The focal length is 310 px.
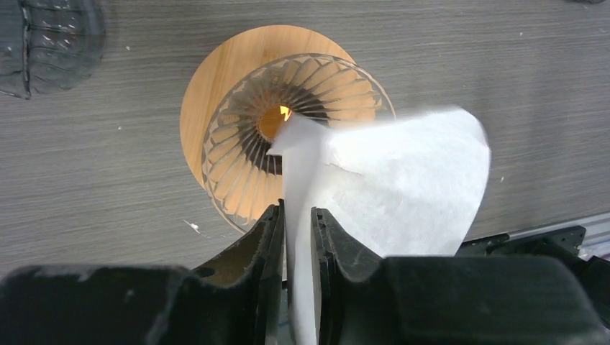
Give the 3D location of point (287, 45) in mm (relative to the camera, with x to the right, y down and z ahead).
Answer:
(-10, -72, 174)

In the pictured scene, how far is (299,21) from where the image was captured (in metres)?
0.303

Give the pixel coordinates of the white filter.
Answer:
(403,180)

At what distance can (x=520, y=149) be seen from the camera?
440mm

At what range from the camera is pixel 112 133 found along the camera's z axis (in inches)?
11.53

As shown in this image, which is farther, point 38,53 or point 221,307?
point 38,53

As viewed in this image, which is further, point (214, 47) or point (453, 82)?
point (453, 82)

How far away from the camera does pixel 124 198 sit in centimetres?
31.6

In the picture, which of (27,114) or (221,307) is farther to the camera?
(27,114)

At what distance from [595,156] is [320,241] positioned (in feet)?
1.980

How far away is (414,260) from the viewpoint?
1.36 inches

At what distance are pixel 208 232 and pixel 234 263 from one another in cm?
29.7

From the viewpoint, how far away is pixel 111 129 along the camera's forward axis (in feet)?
0.956

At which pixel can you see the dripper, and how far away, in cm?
(241, 136), 18.5 cm

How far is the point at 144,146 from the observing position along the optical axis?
0.305 m

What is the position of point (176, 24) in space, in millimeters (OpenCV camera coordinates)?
(-115, -134, 276)

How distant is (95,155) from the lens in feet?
0.969

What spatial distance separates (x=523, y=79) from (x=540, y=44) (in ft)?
0.144

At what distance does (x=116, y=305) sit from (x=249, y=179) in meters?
0.164
